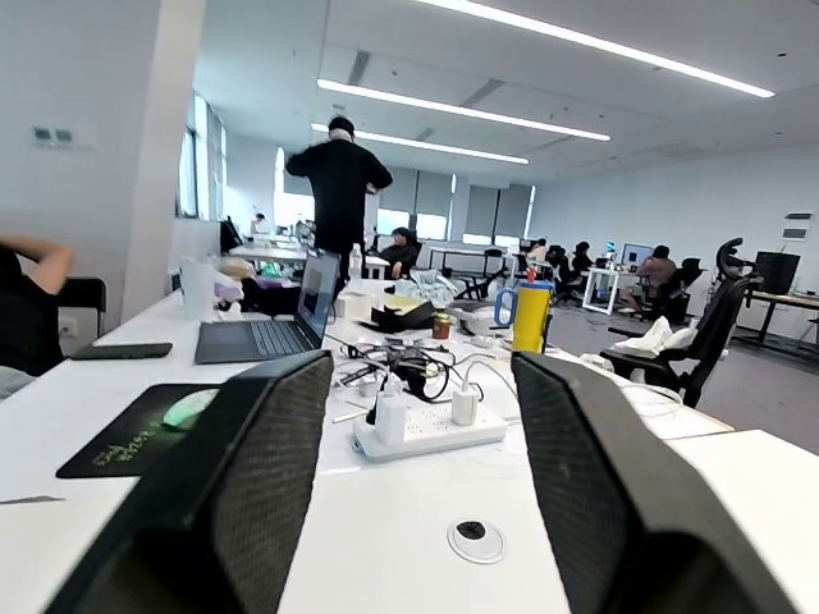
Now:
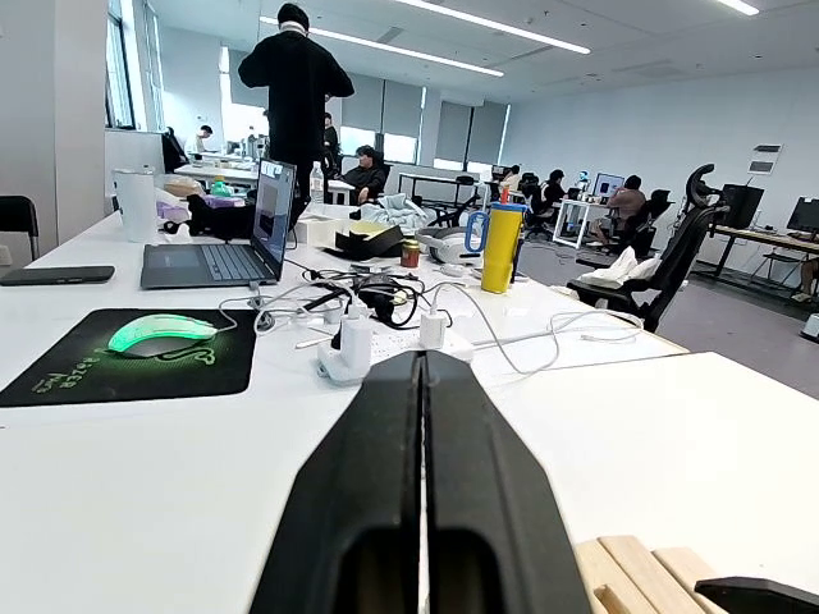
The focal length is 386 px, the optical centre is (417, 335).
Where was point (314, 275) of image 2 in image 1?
[350, 349]
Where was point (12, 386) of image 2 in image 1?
[75, 458]
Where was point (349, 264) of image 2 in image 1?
[384, 336]
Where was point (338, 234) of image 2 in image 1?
[374, 309]
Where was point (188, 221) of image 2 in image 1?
[240, 300]
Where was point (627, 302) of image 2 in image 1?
[665, 372]
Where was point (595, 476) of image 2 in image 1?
hidden
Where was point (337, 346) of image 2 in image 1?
[372, 421]
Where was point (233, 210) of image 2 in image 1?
[281, 290]
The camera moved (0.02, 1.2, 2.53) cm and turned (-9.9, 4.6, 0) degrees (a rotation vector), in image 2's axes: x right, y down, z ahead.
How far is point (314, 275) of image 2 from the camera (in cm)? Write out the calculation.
Same point in image 1: (350, 349)
Lens distortion: small
With the camera's turn undone = (350, 349) rotated by (9.9, -4.6, 0) degrees = (317, 282)
Parallax in y = 282 - 275 = 7 px, too small to triangulate
Depth ≈ 85.5 cm
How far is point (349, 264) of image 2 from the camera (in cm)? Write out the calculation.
Same point in image 1: (384, 336)
Lens distortion: small
With the camera's turn undone = (384, 336) rotated by (9.9, -4.6, 0) degrees = (352, 268)
Parallax in y = 268 - 264 = 4 px, too small to triangulate
Depth ≈ 105.4 cm
